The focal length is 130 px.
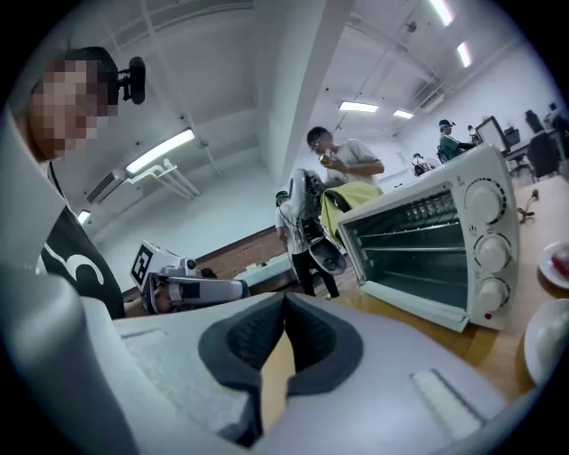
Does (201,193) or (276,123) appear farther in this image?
(201,193)

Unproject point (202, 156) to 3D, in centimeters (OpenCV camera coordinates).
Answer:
(-171.4, -146.6, 231.3)

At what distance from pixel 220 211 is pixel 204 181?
88.1 cm

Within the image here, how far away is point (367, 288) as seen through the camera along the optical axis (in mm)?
371

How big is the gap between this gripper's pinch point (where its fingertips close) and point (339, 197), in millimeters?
607

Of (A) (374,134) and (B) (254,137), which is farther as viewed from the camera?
(A) (374,134)

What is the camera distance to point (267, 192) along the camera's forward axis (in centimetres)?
308.0

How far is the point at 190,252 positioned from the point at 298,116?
3.267m

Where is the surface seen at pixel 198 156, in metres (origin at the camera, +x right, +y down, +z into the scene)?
(-1.765, -1.448, 2.261)

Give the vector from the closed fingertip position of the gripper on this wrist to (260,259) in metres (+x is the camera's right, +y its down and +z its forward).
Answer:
(-0.552, 0.678, 2.869)

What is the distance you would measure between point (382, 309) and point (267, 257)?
284.5 centimetres

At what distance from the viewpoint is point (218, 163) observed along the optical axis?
9.107 feet

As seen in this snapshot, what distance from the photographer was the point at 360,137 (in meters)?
3.329

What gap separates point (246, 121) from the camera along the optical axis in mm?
2085

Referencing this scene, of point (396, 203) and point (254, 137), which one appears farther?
point (254, 137)

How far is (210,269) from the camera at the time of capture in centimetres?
258.0

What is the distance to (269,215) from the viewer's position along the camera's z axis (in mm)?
3033

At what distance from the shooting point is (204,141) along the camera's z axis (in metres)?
1.791

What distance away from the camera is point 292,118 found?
1273 mm

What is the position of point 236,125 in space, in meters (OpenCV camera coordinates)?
(-0.914, -1.928, 2.085)

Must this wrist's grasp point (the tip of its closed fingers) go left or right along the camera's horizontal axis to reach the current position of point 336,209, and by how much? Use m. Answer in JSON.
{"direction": "right", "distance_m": 0.251}

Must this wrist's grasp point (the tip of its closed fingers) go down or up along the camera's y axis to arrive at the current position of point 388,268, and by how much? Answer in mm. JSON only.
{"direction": "down", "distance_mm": 79}

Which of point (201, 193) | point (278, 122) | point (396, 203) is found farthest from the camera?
point (201, 193)

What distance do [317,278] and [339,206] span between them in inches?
97.93

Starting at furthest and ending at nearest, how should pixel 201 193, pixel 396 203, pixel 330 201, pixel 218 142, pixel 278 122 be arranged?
pixel 201 193, pixel 218 142, pixel 278 122, pixel 330 201, pixel 396 203

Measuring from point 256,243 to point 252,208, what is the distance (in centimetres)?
79.6

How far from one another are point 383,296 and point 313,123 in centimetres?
350.1
